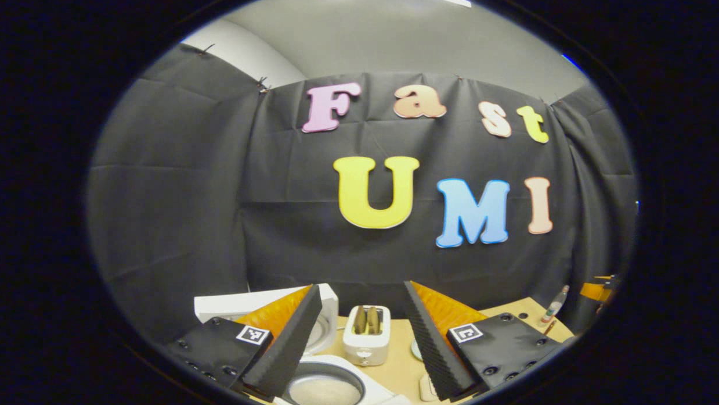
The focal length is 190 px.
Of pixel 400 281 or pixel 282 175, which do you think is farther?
pixel 282 175

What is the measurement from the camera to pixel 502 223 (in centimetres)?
64.7

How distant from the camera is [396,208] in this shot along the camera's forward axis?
0.747 meters

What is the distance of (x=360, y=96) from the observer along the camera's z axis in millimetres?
815

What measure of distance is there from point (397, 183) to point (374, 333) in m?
0.633

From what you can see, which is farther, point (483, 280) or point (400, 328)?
point (483, 280)

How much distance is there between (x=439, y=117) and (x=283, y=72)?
2.139 m

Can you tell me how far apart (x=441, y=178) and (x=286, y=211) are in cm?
70.4

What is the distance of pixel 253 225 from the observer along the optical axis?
80.5 centimetres

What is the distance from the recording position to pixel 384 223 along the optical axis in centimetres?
74.8

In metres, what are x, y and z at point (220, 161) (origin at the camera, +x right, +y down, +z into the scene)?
(-0.649, -0.218, 0.664)

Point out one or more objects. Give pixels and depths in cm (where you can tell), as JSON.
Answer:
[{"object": "rice cooker", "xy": [327, 392]}, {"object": "counter", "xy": [399, 357]}, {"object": "white toaster", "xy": [365, 338], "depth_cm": 38.2}]

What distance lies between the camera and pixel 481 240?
66.8cm

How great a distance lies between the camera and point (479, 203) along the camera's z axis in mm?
678

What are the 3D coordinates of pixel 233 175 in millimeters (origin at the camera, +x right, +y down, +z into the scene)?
(-621, -152, 752)

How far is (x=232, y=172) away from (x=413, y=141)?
34.49 inches

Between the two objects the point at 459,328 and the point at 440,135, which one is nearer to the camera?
the point at 459,328

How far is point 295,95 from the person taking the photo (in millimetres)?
855
